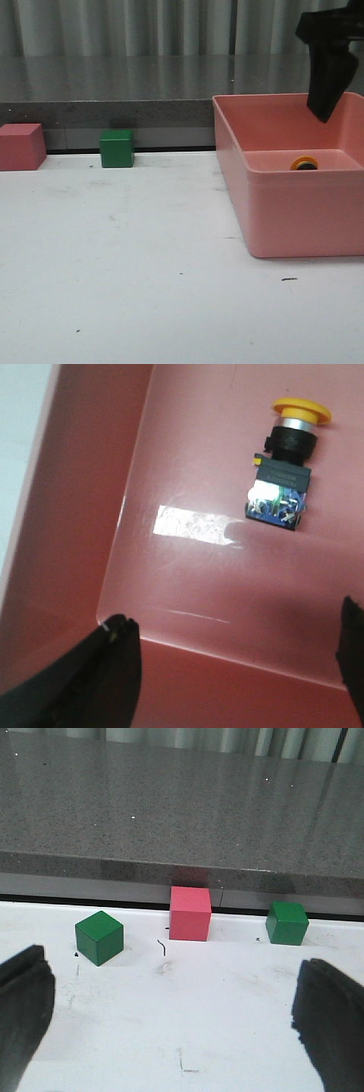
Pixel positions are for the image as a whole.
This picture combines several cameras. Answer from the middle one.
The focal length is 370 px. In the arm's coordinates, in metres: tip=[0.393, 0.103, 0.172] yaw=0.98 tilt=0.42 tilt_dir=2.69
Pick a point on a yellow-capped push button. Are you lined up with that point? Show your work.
Yellow-capped push button: pixel (285, 466)
Going straight down, the gripper lands at: (249, 594)
Error right in the image ≈ 0.024 m
Error up in the image ≈ 0.081 m
Image right, in the arm's axes = (cos(yaw), sin(yaw)) = (cos(0.98), sin(0.98)) = (0.557, 0.830)
Image up, in the arm's axes = (-sin(yaw), cos(yaw)) = (-0.830, 0.557)
Move = error right × image right + error up × image up = 0.024 × (0.557, 0.830) + 0.081 × (-0.830, 0.557) = (-0.054, 0.065) m
Goal = tip + move = (0.393, 0.103) + (-0.054, 0.065) = (0.339, 0.168) m
Length of the move = √((-0.054)² + 0.065²) = 0.085 m
Lined up (within 0.02 m)? 0.085 ≥ 0.02, so no
